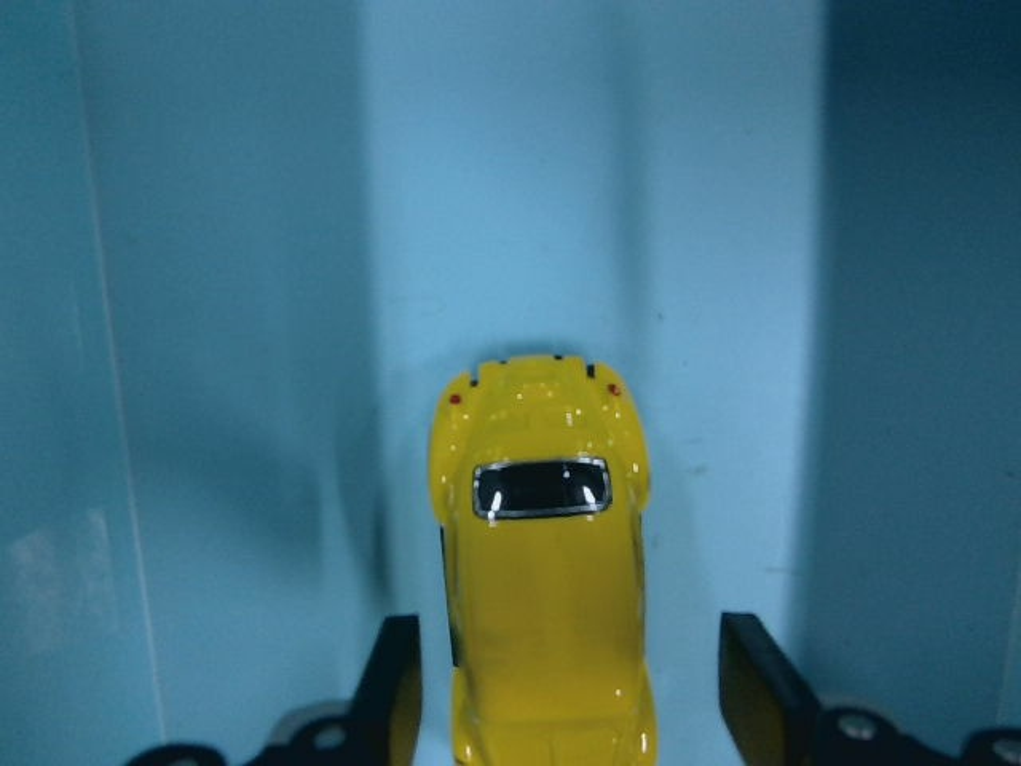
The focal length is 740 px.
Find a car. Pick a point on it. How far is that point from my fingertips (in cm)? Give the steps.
Where the fingertips would meet: pixel (570, 655), depth ≈ 16.0 cm
Car: pixel (536, 447), depth ≈ 14.4 cm
Ahead = object depth − fingertip depth = 14.4 − 16.0 = -1.6 cm
Right of the fingertips ≈ -0.8 cm
Down from the fingertips ≈ -4.6 cm
Total distance = √(ahead² + right² + down²) = √((-1.6)² + (-0.8)² + (-4.6)²) = 4.9 cm
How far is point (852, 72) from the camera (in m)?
0.158
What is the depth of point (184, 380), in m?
0.168
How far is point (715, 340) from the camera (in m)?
0.170
